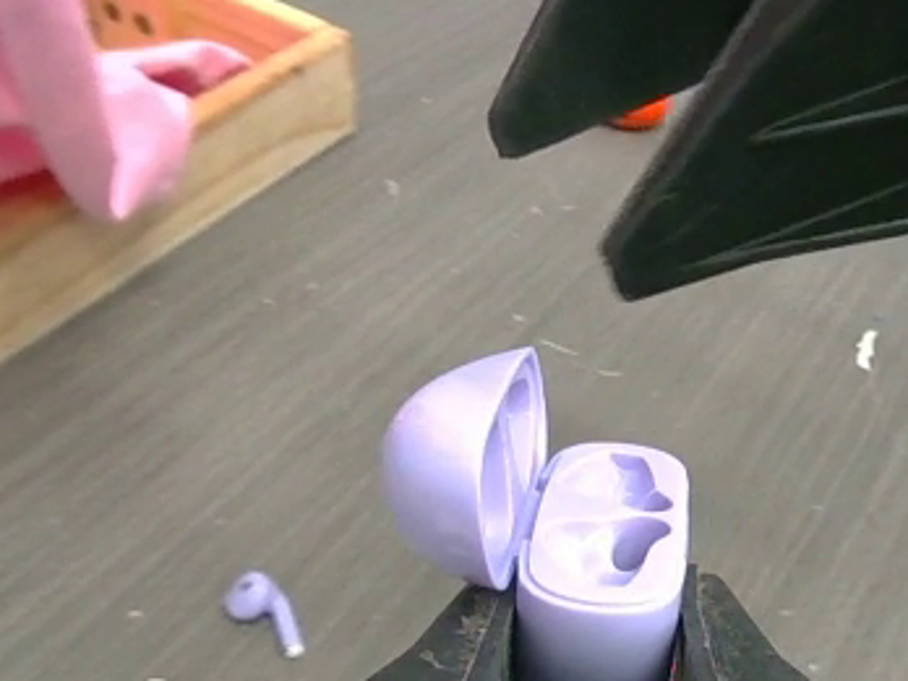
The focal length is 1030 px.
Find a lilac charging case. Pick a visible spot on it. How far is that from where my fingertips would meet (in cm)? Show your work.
Where the fingertips would meet: at (588, 590), depth ~ 14.9 cm
Lilac charging case: at (583, 528), depth ~ 13.1 cm
Forward = object depth - fingertip depth = 13.1 - 14.9 = -1.8 cm
Right of the fingertips ~ 0.0 cm
Down from the fingertips ~ -1.0 cm
Total distance = sqrt(forward**2 + right**2 + down**2) = sqrt((-1.8)**2 + 0.0**2 + (-1.0)**2) = 2.1 cm
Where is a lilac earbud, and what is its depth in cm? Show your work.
Location: (251, 598)
Edge pixels: (232, 584), (299, 630)
Span in the image = sqrt((299 - 232)**2 + (630 - 584)**2) = 81 px
Actual span ~ 2.6 cm
Distance from the camera = focal length * actual span / span in the image = 1030 * 2.6 / 81 = 33.1 cm
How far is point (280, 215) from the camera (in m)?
0.48
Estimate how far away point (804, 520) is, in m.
0.41
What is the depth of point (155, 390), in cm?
39.3
